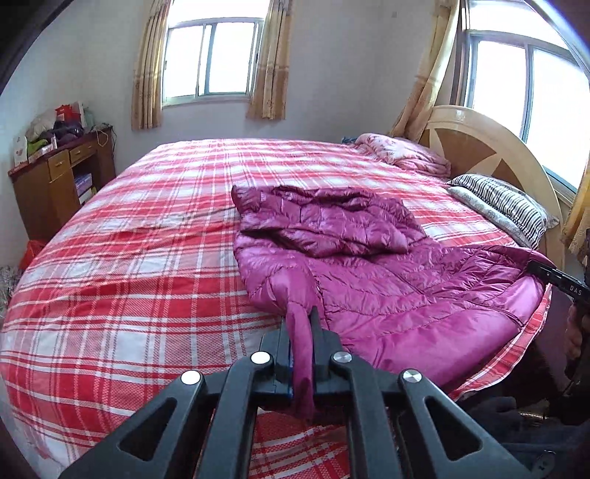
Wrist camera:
From the camera's viewpoint, the closer of the spot at pixel 201,350 and the spot at pixel 299,106 is the spot at pixel 201,350.
The z-distance from the camera to the spot at pixel 300,104 is 2.02 m.
Of the spot at pixel 254,108 and the spot at pixel 257,311, the one sitting further away is the spot at pixel 254,108.
In the depth comparison of the spot at pixel 301,133 and the spot at pixel 265,375, the closer one is the spot at pixel 265,375.
